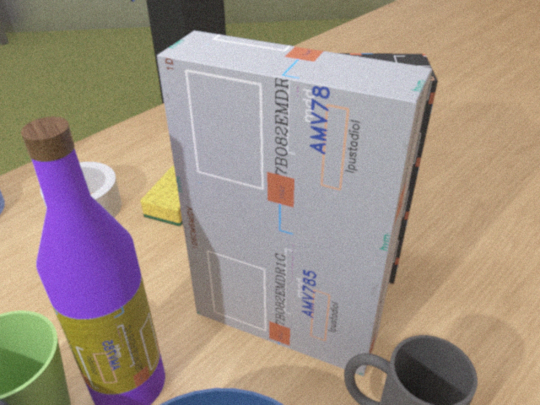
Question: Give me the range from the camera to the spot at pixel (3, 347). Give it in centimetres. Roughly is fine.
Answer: 47cm

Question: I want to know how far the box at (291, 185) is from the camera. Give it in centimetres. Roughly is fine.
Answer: 41cm

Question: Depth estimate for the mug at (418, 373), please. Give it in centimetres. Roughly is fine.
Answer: 46cm

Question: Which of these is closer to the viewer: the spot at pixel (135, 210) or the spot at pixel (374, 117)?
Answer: The spot at pixel (374, 117)

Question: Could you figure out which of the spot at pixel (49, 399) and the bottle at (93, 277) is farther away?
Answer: The spot at pixel (49, 399)

